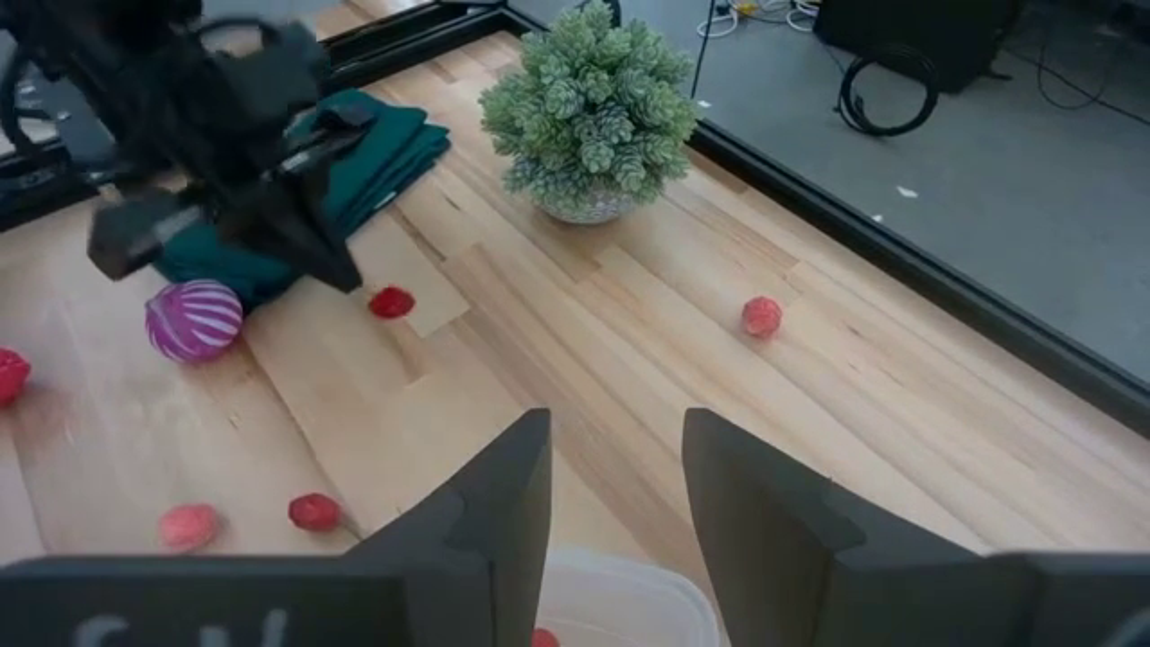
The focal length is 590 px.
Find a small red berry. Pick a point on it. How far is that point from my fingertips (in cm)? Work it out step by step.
Where the fingertips would meet: pixel (627, 427), depth ≈ 10.9 cm
Small red berry: pixel (313, 509), depth ≈ 30.8 cm
Forward = object depth - fingertip depth = 30.8 - 10.9 = 19.9 cm
Right of the fingertips ≈ -14.7 cm
Down from the fingertips ≈ 7.7 cm
Straight-line distance = sqrt(forward^2 + right^2 + down^2) = sqrt(19.9^2 + (-14.7)^2 + 7.7^2) = 25.9 cm
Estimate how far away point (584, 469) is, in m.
0.343
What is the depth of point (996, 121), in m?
1.942
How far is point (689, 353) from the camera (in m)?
0.392
